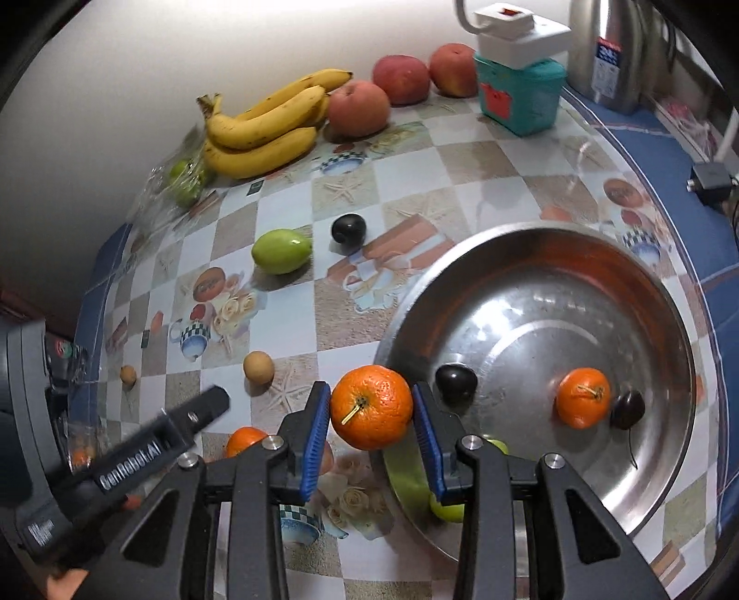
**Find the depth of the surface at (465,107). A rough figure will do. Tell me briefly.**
Measured from the camera, the surface at (465,107) is 261 millimetres away.

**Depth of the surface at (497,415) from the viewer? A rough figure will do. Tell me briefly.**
Looking through the camera, the surface at (497,415) is about 163 millimetres away.

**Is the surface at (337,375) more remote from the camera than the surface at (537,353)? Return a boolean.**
true

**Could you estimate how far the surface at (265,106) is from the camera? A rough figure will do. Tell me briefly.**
The surface at (265,106) has a depth from the camera of 273 millimetres.

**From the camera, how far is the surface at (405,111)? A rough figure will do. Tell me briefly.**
Measured from the camera, the surface at (405,111) is 284 millimetres away.

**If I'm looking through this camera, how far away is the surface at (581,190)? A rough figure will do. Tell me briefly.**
The surface at (581,190) has a depth from the camera of 187 millimetres.

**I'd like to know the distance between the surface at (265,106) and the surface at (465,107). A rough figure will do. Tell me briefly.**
Between the surface at (265,106) and the surface at (465,107), the distance is 252 millimetres.

